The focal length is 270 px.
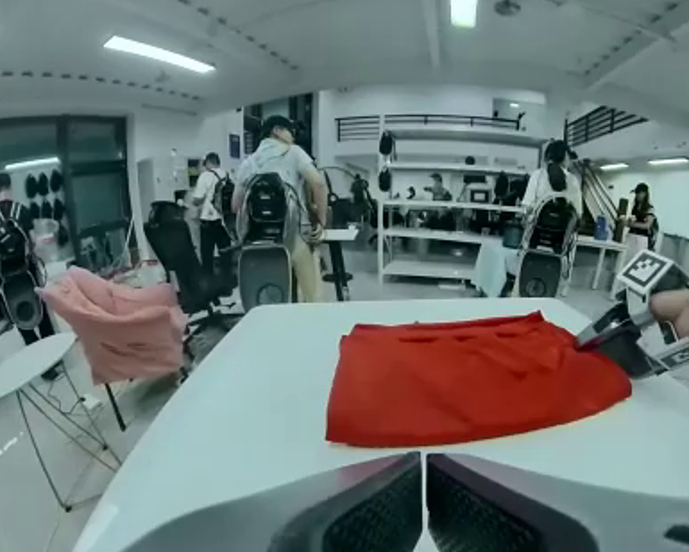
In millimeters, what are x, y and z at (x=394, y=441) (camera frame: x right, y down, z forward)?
(43, 165, 235)

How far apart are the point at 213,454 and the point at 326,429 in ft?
0.43

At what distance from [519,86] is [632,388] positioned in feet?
14.04

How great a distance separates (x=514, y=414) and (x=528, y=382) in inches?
2.34

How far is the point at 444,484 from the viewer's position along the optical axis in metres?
0.07

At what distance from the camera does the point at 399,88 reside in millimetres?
7742

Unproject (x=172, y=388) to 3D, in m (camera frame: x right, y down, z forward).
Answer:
(-1.161, 0.674, 1.628)

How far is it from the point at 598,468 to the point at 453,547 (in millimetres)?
242

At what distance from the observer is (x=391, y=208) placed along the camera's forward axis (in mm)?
3689

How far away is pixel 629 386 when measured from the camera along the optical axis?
0.707 feet

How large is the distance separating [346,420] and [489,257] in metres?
2.40

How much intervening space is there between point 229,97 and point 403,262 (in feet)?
12.12

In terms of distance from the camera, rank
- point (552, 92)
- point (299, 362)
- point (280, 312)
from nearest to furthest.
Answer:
1. point (299, 362)
2. point (280, 312)
3. point (552, 92)

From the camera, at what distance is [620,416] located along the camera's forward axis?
0.633ft

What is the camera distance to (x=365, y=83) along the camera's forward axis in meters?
3.61

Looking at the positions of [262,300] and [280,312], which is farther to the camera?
[262,300]

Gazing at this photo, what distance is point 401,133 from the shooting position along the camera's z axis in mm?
3022

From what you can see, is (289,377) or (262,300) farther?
(262,300)

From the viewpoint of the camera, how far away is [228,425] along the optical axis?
298mm

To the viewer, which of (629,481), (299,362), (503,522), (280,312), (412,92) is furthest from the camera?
(412,92)

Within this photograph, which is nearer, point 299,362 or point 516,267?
point 299,362

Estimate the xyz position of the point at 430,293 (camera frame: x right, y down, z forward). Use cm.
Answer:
(95.8, 17.8, 294.0)

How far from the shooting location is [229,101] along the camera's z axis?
4072mm
